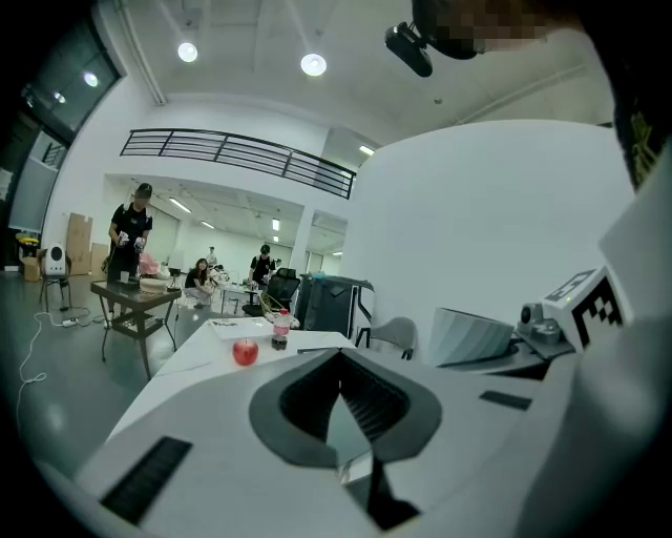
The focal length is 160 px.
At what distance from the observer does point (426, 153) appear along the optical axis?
1476mm

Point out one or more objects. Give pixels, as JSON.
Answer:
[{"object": "cup", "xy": [473, 336]}]

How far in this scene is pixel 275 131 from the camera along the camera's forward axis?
290.3cm

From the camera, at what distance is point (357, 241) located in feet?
8.774

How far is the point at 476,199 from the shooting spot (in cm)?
95.3

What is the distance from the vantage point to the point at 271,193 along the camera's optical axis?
2.778 meters

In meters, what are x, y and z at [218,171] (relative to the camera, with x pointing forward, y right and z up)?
(2.443, -2.357, 1.986)

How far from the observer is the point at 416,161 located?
5.355 ft

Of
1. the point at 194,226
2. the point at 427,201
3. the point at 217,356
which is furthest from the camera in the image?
the point at 194,226

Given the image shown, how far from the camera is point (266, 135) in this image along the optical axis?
282.5 centimetres

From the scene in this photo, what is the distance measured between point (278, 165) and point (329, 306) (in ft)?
10.508

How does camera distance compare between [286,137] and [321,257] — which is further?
[321,257]

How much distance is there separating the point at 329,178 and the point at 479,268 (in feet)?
11.016

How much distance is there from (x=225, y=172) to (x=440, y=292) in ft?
13.014

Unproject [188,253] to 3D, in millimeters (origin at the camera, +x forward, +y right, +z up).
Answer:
(4756, -5662, 657)

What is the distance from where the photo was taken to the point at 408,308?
56.18 inches

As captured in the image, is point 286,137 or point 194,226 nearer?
point 286,137

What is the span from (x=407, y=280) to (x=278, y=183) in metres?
2.941
